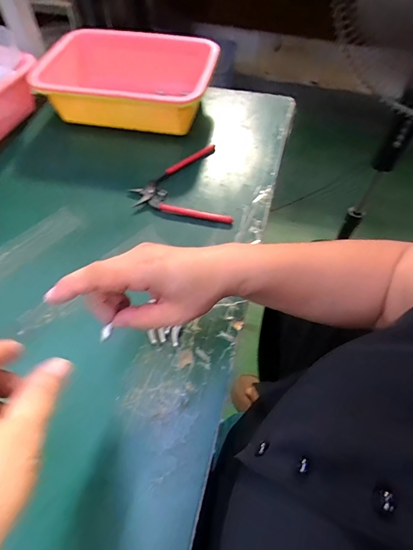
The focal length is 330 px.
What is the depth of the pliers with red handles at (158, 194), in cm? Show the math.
Edges: (129, 190), (233, 222)
Physical size ≈ 15.5 cm
Size in the image = √((233 - 129)² + (222 - 190)²) = 109 px
Distance = focal length × physical size / size in the image = 330 × 15.5 / 109 = 46.9 cm
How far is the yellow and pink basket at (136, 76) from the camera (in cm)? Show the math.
Edges: (33, 68), (206, 88)
Physical size ≈ 28.6 cm
Size in the image = √((206 - 33)² + (88 - 68)²) = 174 px
Distance = focal length × physical size / size in the image = 330 × 28.6 / 174 = 54.2 cm
